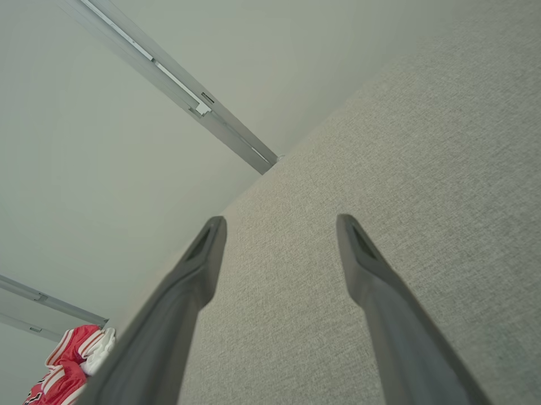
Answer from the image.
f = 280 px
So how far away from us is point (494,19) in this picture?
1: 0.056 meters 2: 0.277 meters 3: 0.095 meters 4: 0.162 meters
2

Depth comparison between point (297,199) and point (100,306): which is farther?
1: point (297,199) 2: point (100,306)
2

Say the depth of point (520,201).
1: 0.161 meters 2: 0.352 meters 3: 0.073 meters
1

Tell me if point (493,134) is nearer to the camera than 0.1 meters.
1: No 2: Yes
1

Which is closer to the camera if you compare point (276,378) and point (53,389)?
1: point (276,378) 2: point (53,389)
1

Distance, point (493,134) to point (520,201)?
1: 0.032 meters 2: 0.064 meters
2

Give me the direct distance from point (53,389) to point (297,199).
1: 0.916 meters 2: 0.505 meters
2

